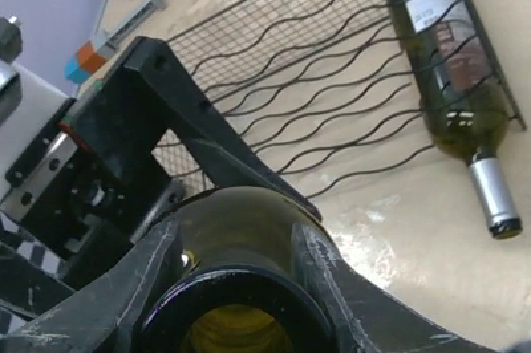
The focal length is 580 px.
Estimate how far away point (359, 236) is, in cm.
62.7
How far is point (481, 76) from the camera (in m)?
0.530
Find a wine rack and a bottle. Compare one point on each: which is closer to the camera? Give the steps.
Wine rack: pixel (295, 63), depth ≈ 74.4 cm
Bottle: pixel (463, 102), depth ≈ 52.9 cm
Compare the depths: 52.9 < 74.4
Closer to the camera: bottle
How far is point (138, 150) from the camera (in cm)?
29.2
